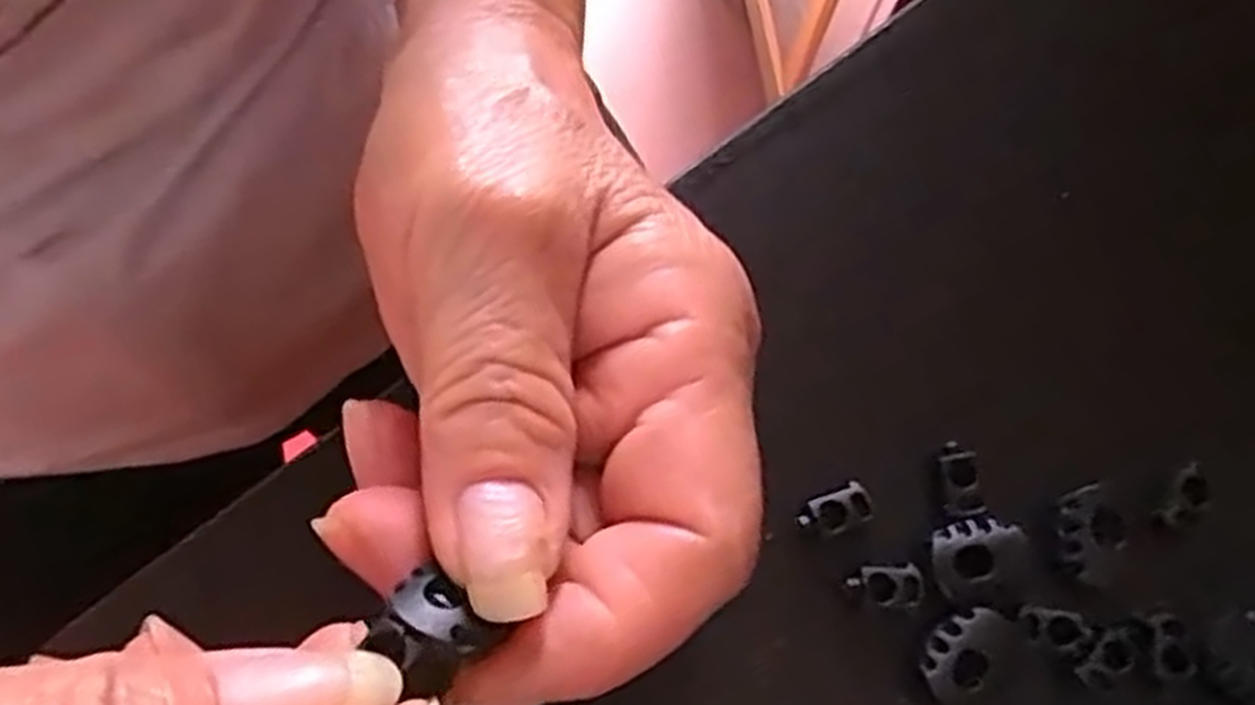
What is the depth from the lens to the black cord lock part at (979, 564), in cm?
21.2
